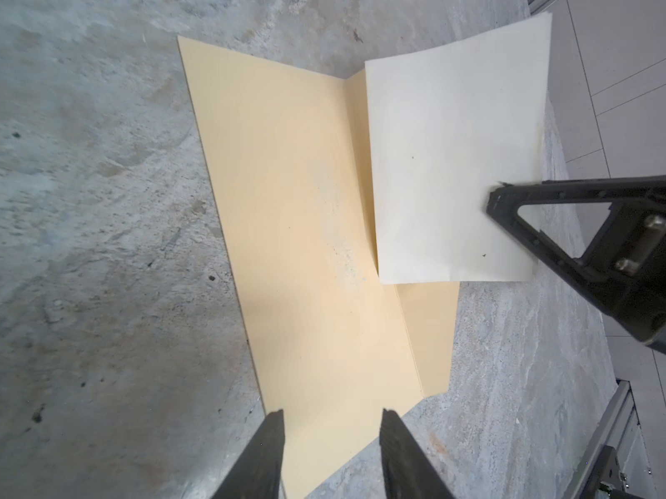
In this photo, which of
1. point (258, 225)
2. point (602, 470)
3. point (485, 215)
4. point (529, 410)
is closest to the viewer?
point (258, 225)

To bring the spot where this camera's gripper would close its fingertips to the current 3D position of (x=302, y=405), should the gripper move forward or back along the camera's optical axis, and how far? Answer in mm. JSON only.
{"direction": "forward", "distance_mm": 49}

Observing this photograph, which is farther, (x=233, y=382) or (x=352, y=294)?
(x=352, y=294)

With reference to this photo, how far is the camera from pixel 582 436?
35.5 cm

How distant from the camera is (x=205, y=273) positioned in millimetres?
127

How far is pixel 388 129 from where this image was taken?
17.8 cm

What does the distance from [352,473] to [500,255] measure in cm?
14.7

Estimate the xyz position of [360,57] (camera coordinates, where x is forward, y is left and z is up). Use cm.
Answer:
(22.6, -2.1, 13.9)

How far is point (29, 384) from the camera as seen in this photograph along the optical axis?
89 mm

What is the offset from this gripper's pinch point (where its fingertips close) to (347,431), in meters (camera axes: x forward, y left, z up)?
(0.061, -0.009, -0.040)

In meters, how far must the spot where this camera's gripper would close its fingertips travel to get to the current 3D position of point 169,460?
0.068

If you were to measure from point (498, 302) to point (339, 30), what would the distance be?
0.272 m

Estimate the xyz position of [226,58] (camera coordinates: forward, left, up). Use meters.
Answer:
(0.156, 0.057, 0.096)

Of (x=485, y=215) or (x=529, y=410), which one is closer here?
(x=485, y=215)

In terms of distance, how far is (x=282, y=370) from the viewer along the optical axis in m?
0.138

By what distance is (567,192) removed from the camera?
14.8 centimetres

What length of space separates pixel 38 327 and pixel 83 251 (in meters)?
0.027

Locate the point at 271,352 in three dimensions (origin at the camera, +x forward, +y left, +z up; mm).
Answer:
(137, 31, -48)

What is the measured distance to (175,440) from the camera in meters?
0.108

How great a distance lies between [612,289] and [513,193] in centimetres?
6.5

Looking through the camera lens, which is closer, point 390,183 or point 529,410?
point 390,183

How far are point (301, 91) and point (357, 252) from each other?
0.333ft

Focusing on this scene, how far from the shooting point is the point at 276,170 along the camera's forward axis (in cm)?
16.0

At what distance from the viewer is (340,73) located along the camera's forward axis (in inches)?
8.15

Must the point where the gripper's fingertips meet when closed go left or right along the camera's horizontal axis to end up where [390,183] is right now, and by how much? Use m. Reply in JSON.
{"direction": "right", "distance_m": 0.038}

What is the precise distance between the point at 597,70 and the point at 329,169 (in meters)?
0.672

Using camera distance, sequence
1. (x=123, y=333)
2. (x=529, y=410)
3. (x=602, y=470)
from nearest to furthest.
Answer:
(x=123, y=333)
(x=529, y=410)
(x=602, y=470)
